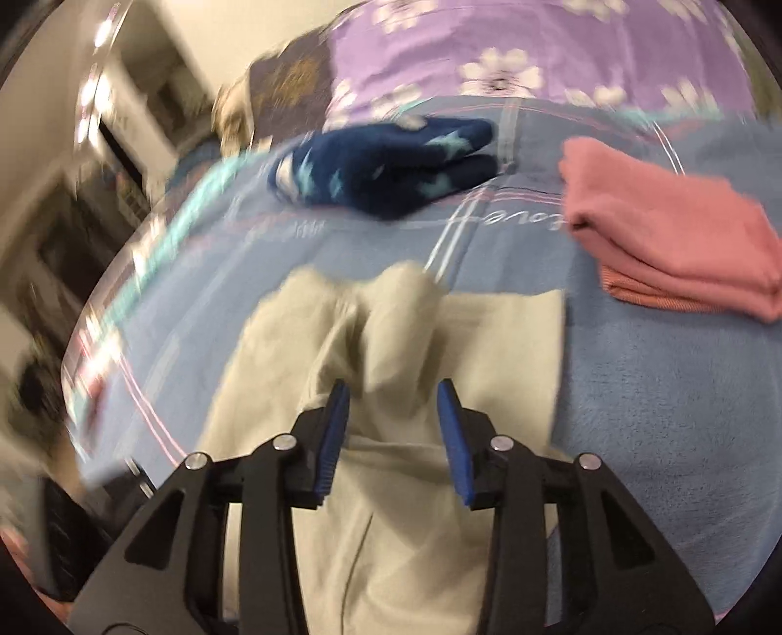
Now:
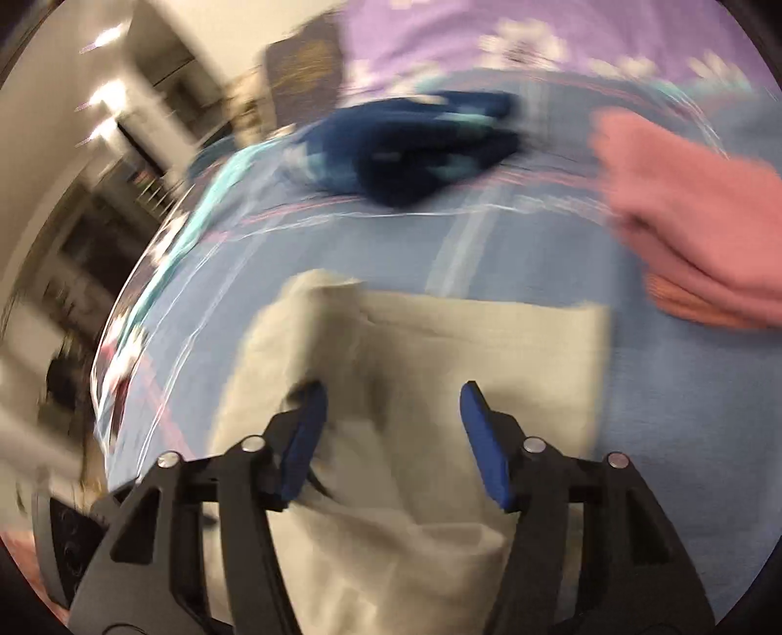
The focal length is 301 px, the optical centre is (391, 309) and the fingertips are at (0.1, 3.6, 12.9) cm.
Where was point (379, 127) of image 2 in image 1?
[366, 147]
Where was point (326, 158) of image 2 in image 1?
[314, 174]
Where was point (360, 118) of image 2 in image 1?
[348, 139]
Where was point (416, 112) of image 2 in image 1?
[400, 134]
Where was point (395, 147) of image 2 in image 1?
[380, 166]
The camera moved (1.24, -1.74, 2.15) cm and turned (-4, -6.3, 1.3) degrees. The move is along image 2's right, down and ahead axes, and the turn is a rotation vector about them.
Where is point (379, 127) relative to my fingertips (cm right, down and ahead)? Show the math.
Same point in image 1: (366, 147)
Lens distortion: too large to triangulate
Estimated depth ≈ 21.2 cm
Right of the camera ≈ -1.0 cm
Down from the camera ≈ -14.8 cm
Offset = (right, down, depth) - fingertips = (-1.0, -14.8, 21.2) - (0.1, 3.6, 12.9) = (-1.1, -18.4, 8.3) cm
Would closing now pinch that exact spot? no
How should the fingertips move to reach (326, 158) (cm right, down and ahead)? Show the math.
Same point in image 1: (314, 174)
Lens distortion: too large to triangulate
Estimated depth ≈ 26.0 cm
Right of the camera ≈ -6.3 cm
Down from the camera ≈ -14.6 cm
Offset = (right, down, depth) - fingertips = (-6.3, -14.6, 26.0) - (0.1, 3.6, 12.9) = (-6.4, -18.2, 13.1) cm
Would closing now pinch that exact spot? no
